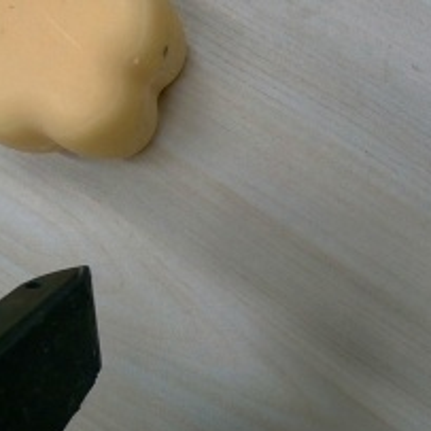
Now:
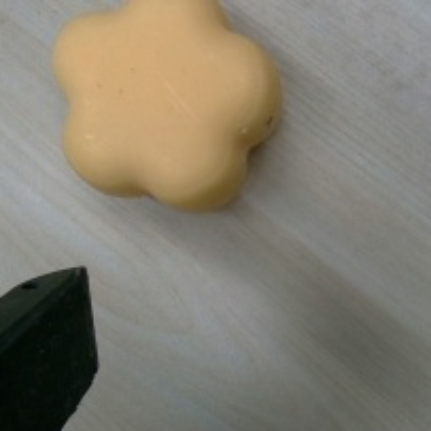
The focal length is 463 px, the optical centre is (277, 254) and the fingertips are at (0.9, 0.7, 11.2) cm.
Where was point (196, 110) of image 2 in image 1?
[81, 41]
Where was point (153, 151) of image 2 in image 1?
[44, 89]
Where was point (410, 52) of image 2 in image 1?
out of view
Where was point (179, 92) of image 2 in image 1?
[61, 24]
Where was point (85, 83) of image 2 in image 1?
out of view
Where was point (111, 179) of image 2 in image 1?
[6, 125]
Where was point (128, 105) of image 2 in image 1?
[12, 44]
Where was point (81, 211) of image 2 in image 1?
[3, 178]
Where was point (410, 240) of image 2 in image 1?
[335, 170]
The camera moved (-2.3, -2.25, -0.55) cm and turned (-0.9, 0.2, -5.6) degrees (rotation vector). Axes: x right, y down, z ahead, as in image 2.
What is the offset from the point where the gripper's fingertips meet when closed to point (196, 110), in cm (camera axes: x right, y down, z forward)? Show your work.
Match in image 1: (81, 41)
Lens distortion: small
Without the rotation = (81, 41) rotated by (0.9, -0.2, 5.6) degrees = (100, 13)
Disparity in y = 13 − 110 = -97 px
Pixels from centre = 13 − 254 = -241 px
Depth = (focal length × move down − pixels from centre × move ahead) ÷ disparity = (463 × (-2.25) − (-241) × (-0.55)) ÷ (-97) = (-1041.75 − 132.55) ÷ (-97) = -1174.3 ÷ (-97) = 12.1 cm
Right of the camera = (x − centre x) × depth ÷ focal length = (196 − 277) × 12.1 ÷ 463 = -2.1 cm
Down from the camera = (y − centre y) × depth ÷ focal length = (110 − 254) × 12.1 ÷ 463 = -3.8 cm
Offset = (right, down, depth) − fingertips = (-2.1, -3.8, 12.1) − (0.9, 0.7, 11.2) = (-3.0, -4.5, 0.9) cm
Between the fingers? no
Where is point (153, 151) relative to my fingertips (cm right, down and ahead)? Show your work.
Match in image 1: (44, 89)
Lens distortion: small
Without the rotation = (44, 89) rotated by (0.9, -0.2, 5.6) degrees = (58, 58)
Disparity in x = 58 − 153 = -95 px
Pixels from centre = 58 − 277 = -219 px
Depth = (focal length × move right − pixels from centre × move ahead) ÷ disparity = (463 × (-2.3) − (-219) × (-0.55)) ÷ (-95) = (-1064.9 − 120.45) ÷ (-95) = -1185.35 ÷ (-95) = 12.5 cm
Right of the camera = (x − centre x) × depth ÷ focal length = (153 − 277) × 12.5 ÷ 463 = -3.3 cm
Down from the camera = (y − centre y) × depth ÷ focal length = (151 − 254) × 12.5 ÷ 463 = -2.8 cm
Offset = (right, down, depth) − fingertips = (-3.3, -2.8, 12.5) − (0.9, 0.7, 11.2) = (-4.2, -3.5, 1.3) cm
Between the fingers? no
